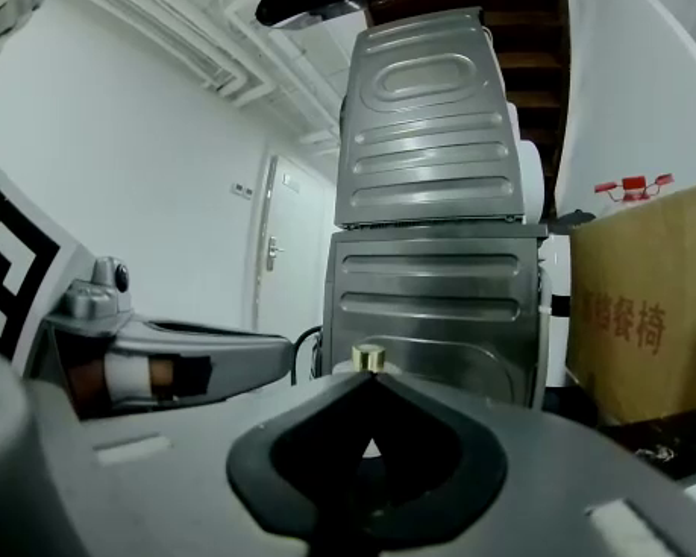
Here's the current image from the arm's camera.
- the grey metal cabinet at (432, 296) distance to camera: 47.7 centimeters
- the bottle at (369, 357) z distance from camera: 20.4 centimeters
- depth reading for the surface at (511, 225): 40.0 centimeters
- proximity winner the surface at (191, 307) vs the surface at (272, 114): The surface at (191, 307)
